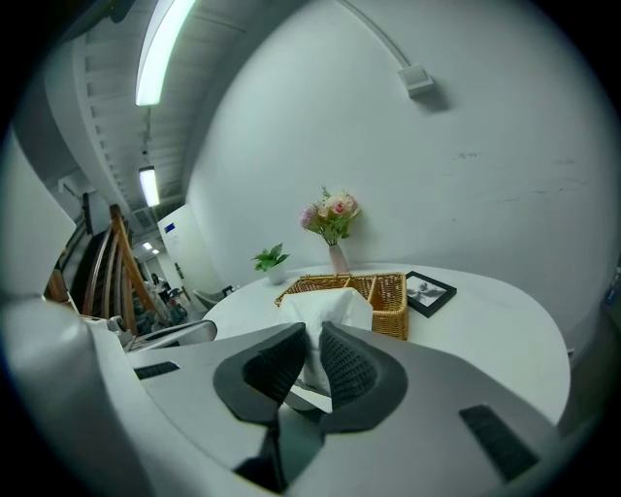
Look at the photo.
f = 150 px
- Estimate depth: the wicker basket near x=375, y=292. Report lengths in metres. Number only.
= 0.310
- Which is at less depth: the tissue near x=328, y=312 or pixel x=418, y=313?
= tissue near x=328, y=312
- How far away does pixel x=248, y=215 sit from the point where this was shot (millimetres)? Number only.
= 1022
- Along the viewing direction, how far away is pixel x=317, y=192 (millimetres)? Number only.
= 633
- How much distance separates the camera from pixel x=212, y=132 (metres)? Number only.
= 0.994
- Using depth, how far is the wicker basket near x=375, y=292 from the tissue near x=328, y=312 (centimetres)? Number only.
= 23.9
